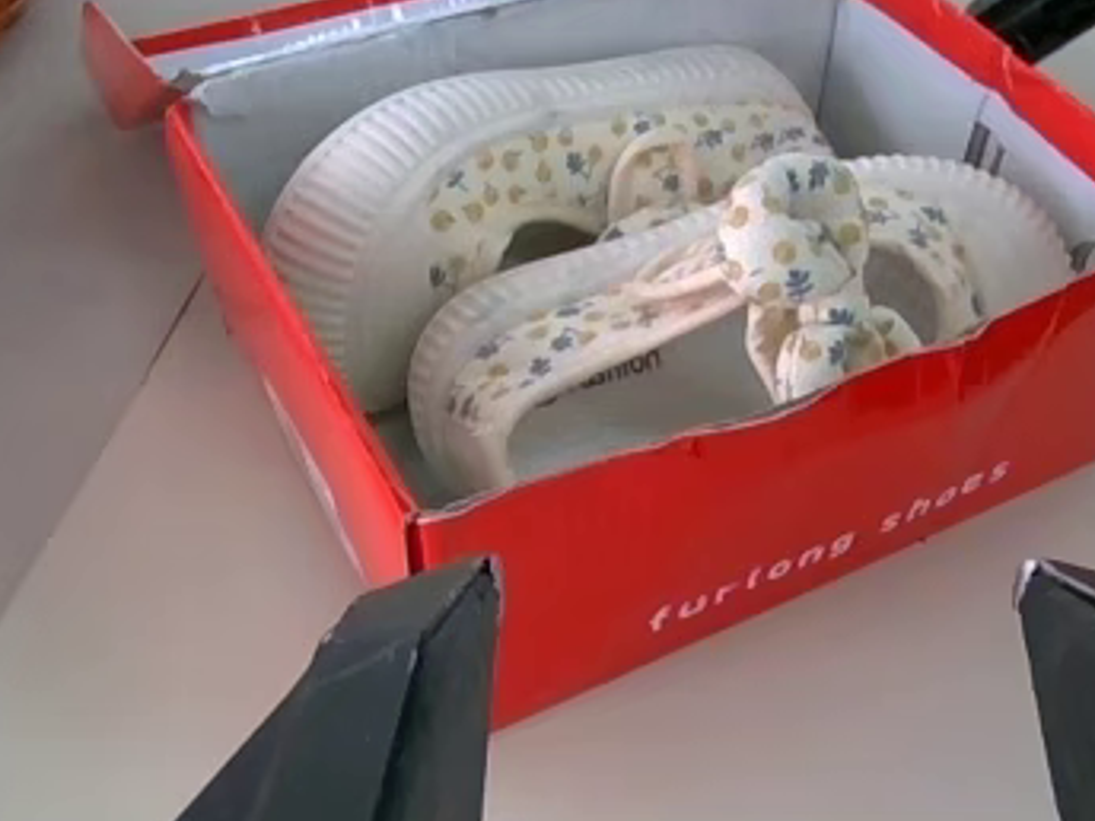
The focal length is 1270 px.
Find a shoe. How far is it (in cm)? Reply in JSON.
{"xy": [590, 354], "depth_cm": 26.9}
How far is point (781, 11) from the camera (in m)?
0.360
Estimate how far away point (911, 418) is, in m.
0.262
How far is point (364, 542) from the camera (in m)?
0.267
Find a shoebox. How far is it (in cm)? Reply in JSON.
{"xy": [641, 552], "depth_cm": 25.0}
